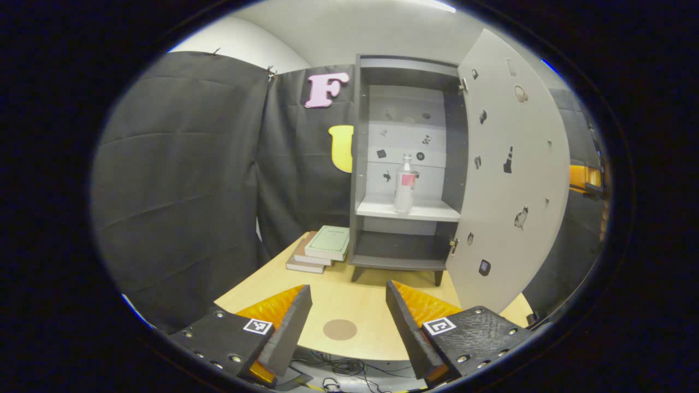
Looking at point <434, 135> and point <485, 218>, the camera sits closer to point <485, 218>.
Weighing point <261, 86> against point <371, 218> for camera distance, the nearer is point <371, 218>.
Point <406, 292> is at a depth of 118 millimetres.
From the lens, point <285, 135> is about 1085 millimetres away.
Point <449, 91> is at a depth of 544 millimetres.
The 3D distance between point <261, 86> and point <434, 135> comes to 1330 millimetres.
